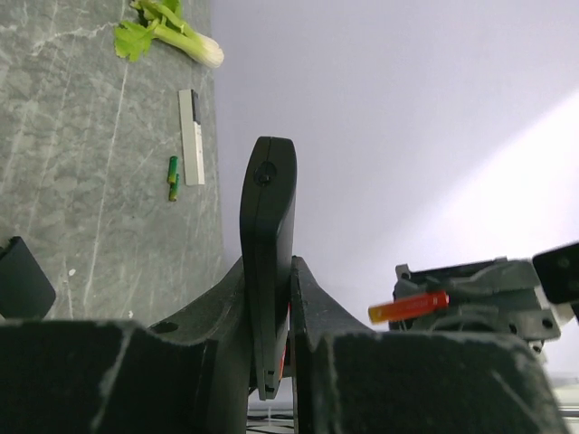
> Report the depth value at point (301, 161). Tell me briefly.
About 827 mm from the camera.
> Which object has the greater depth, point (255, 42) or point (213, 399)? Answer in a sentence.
It would be point (255, 42).
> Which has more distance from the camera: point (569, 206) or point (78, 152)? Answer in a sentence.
Point (569, 206) is the more distant one.
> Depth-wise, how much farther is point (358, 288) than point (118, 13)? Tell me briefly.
About 445 mm further away.
